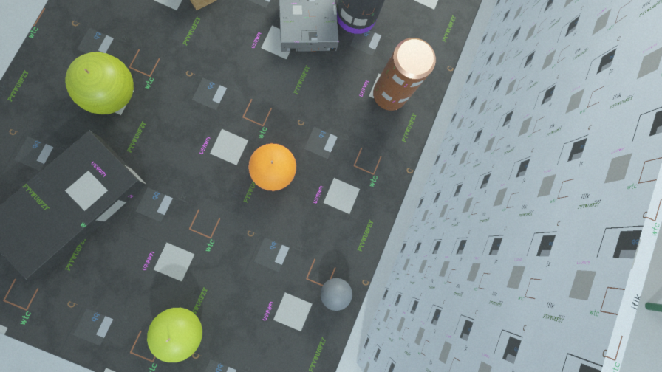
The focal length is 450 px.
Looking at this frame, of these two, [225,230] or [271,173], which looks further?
[225,230]

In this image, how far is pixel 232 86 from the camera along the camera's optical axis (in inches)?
25.69

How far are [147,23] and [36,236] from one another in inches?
12.95

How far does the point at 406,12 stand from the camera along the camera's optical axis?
0.699 m

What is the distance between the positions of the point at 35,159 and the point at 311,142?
0.377 meters

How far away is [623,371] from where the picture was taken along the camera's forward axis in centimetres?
161.0

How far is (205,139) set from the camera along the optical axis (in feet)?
2.091

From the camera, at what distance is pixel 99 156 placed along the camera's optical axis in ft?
1.907

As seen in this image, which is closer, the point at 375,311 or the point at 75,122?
the point at 75,122

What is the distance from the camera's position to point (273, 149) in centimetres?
59.1

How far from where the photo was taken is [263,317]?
61.2 centimetres

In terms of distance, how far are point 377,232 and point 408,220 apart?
0.984 m

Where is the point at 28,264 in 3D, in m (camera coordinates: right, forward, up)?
(-0.374, 0.554, -0.097)

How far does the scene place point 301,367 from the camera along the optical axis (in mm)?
608

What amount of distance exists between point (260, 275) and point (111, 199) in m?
0.218

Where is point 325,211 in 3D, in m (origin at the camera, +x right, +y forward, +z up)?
(-0.008, 0.641, -0.036)

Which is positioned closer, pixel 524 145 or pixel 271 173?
pixel 271 173

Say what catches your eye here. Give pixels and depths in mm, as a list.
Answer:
- box (308, 25): 646 mm
- ball (336, 294): 584 mm
- can (403, 73): 543 mm
